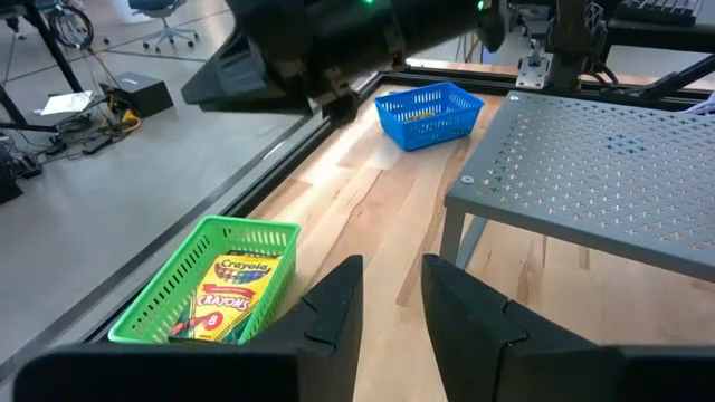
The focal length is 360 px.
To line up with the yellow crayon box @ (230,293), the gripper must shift left.
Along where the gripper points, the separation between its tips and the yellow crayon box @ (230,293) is 0.195 metres.
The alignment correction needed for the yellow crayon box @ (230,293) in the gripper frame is 0.133 metres left and 0.140 metres down.
